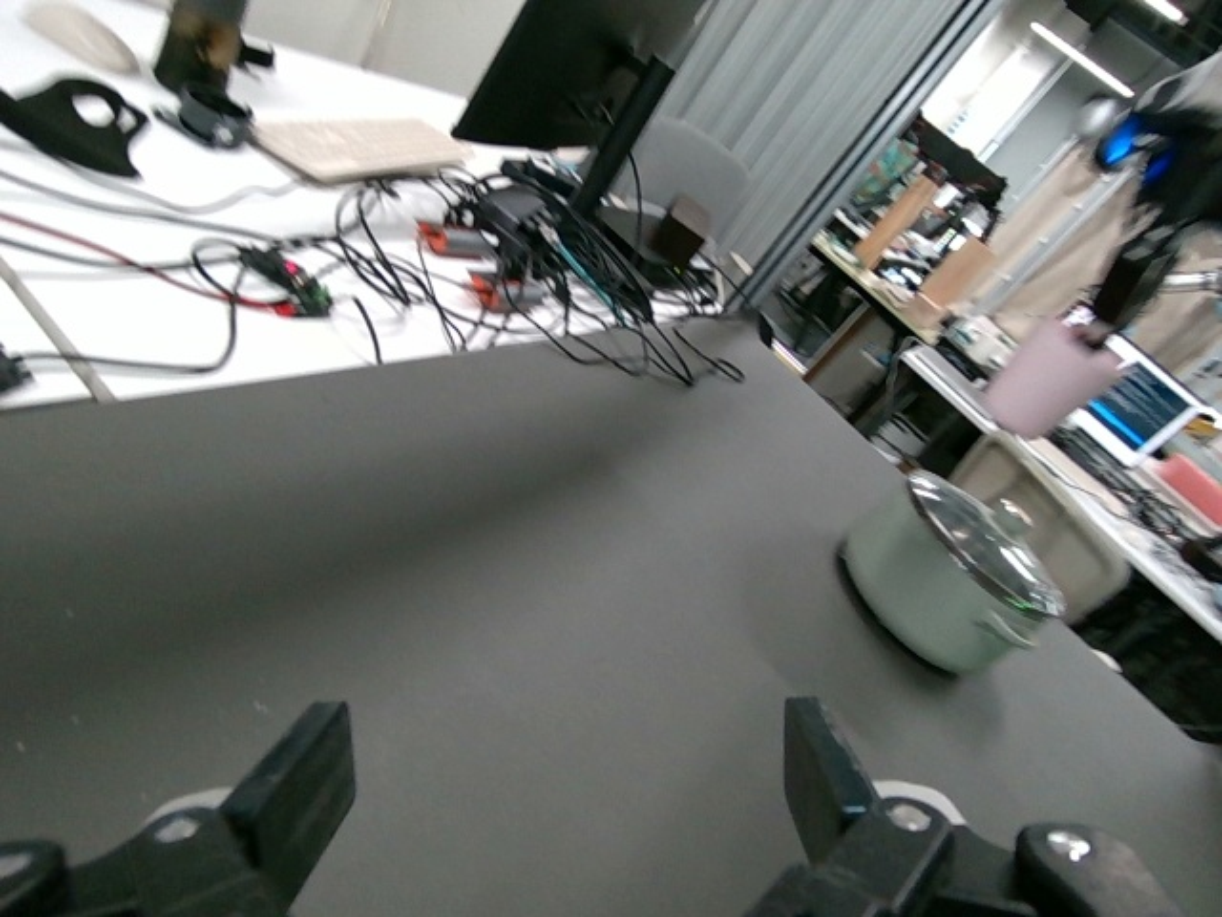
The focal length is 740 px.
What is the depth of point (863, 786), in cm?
11.7
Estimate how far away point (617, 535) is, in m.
0.74
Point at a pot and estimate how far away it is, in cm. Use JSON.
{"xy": [944, 568], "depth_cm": 84.0}
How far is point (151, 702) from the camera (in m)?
0.39
